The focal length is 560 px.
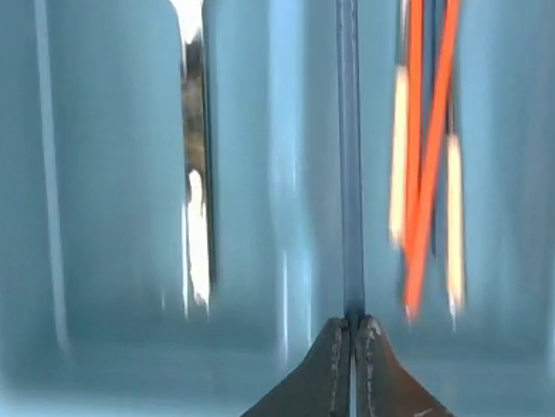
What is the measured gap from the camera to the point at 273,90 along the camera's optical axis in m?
0.28

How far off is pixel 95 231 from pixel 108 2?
11.5 cm

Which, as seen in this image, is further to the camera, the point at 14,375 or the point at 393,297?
the point at 393,297

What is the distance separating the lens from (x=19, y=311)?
0.25m

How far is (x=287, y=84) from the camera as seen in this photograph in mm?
282

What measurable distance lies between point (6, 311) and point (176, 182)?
10.0cm

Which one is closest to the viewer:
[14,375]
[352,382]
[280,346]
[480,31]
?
[352,382]

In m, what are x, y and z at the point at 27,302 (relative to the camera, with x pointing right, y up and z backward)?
(-0.108, -0.042, -0.254)

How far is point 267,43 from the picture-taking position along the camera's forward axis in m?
0.28

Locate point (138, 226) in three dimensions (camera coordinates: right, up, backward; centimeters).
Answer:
(-7.1, -1.0, -29.8)

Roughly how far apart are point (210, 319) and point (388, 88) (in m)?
0.15

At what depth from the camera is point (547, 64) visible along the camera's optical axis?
0.854ft

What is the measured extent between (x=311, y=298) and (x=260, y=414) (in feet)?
0.67

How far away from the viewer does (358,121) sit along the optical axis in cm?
27.5

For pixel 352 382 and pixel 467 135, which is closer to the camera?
pixel 352 382

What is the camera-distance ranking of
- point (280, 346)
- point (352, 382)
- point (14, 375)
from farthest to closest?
point (280, 346) → point (14, 375) → point (352, 382)

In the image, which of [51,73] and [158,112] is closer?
[51,73]

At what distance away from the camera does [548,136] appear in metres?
0.26

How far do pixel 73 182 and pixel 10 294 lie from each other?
6.1 centimetres

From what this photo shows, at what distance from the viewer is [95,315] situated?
282mm

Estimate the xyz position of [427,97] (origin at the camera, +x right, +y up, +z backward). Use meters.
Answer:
(0.074, 0.054, -0.270)

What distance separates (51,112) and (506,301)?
0.773ft

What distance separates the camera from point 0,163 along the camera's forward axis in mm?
241
